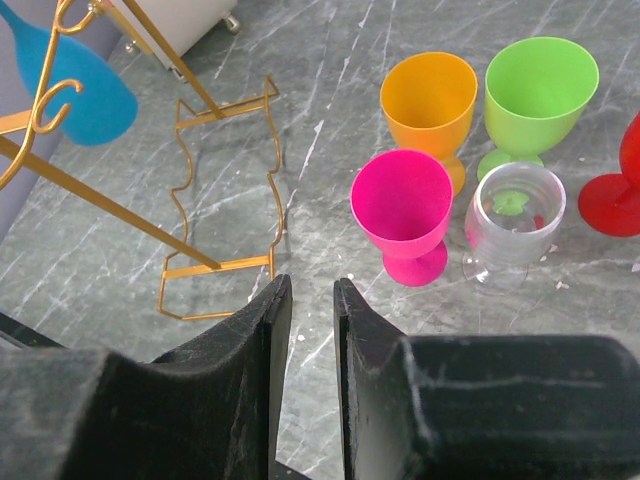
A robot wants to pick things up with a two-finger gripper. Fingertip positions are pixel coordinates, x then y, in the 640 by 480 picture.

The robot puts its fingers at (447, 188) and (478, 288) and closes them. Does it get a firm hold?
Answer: No

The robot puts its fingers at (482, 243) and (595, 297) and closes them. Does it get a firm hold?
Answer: No

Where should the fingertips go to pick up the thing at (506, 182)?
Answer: [[461, 201], [571, 235]]

